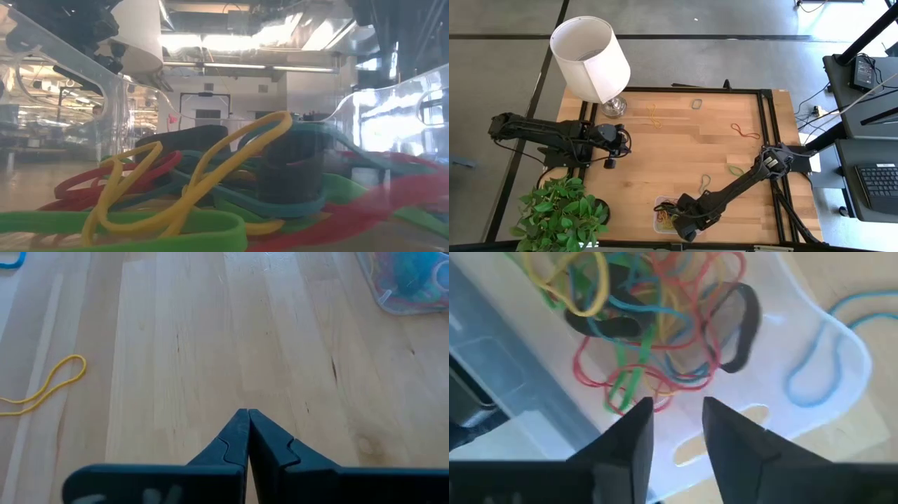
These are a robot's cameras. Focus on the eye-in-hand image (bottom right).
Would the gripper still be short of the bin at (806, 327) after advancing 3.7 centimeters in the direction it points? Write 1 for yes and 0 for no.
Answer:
1
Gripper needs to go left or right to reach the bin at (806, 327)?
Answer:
right
